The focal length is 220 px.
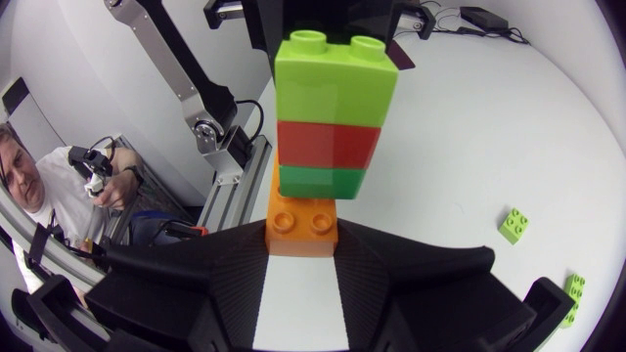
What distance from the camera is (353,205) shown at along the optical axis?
299mm

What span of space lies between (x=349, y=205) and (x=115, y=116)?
50.98 inches

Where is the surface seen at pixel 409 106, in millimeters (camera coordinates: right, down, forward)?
(203, -114, 389)

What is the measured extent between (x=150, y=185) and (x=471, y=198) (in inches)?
62.43

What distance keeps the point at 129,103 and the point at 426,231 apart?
52.26 inches

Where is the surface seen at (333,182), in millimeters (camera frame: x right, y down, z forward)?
(11, 7, 83)

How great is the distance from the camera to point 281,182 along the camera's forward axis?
0.279 feet

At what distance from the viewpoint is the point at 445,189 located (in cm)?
25.6

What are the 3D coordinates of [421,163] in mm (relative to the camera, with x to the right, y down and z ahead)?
(172, -2, 298)

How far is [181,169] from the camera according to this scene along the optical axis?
1220mm

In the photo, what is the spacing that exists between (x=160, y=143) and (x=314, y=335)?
126.5 centimetres

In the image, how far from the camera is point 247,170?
0.37 meters

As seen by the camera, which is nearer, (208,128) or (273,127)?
(208,128)

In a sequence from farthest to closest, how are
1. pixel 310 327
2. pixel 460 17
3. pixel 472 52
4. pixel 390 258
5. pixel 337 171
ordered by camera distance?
1. pixel 460 17
2. pixel 472 52
3. pixel 310 327
4. pixel 337 171
5. pixel 390 258

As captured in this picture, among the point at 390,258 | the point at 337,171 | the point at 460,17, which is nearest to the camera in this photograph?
the point at 390,258

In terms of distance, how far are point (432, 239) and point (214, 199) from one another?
342 mm

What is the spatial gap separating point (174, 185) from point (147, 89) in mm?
656

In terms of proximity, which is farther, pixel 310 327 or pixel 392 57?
pixel 392 57

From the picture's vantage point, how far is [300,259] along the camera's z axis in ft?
0.90

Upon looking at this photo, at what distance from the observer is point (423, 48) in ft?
1.74

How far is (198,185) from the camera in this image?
52.67 inches

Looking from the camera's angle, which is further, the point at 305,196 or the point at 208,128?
the point at 208,128

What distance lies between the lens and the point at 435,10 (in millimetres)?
781
